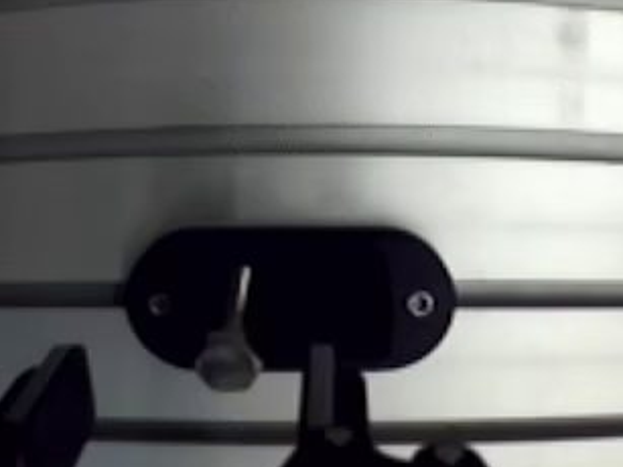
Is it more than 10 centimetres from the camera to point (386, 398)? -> yes
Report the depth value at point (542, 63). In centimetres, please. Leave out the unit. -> 23.4
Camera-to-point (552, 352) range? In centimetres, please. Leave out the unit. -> 25.6
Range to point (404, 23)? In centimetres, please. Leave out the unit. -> 23.2
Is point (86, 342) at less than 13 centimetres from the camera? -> no
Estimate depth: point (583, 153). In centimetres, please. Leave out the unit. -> 24.7
